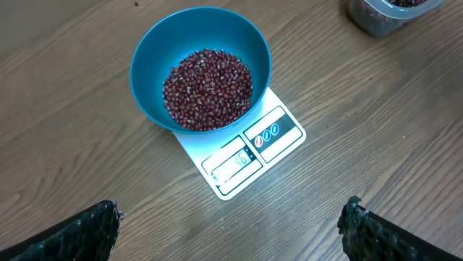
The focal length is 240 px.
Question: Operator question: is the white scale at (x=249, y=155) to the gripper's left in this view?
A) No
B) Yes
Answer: A

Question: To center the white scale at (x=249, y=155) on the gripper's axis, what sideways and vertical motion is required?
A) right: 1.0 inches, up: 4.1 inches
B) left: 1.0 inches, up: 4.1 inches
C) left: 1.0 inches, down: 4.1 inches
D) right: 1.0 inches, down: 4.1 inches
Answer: D

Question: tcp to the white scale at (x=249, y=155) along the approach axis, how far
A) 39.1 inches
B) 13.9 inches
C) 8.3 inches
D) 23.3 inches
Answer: C

